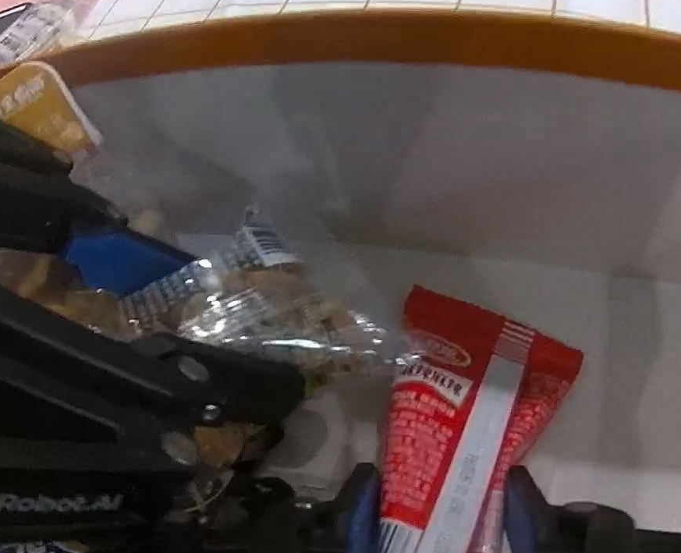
Estimate the real-world distance between the spot at (474,97) and the spot at (467,85). Give it in centimeters. Number only.
0.4
i need the depth for the spot at (474,97)
Give it in centimeters. Number only.
13.1
distance from camera to the spot at (118,274)? Give it in centimeters. Number only.
14.9
distance from camera to the spot at (343,422)? Give it in centimeters. Number only.
18.9
nearer the camera? the spot at (37,366) or the spot at (467,85)
spot at (37,366)
Which is closer to the camera if you compare the spot at (260,547) and the spot at (446,115)?
spot at (260,547)
